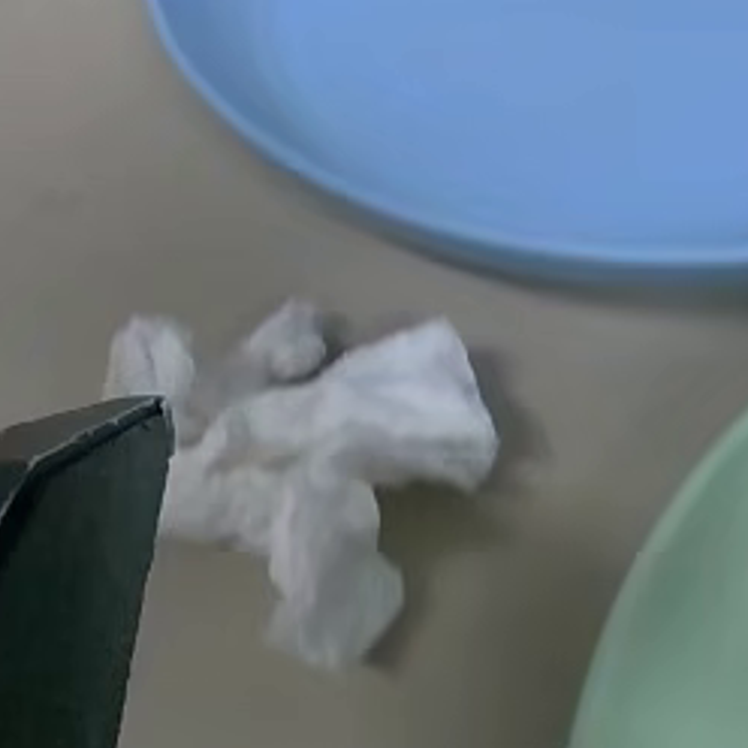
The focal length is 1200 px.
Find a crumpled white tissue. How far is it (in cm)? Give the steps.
Pixel: (300, 465)
Opposite edges: (195, 542), (394, 332)
Apparent size = √((394 − 195)² + (542 − 332)²) = 289 px
True size ≈ 4.1 cm
Distance = focal length × true size / apparent size = 1200 × 4.1 / 289 = 17.0 cm
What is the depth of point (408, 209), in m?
0.183
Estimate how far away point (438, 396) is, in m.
0.167
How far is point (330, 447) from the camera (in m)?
0.160
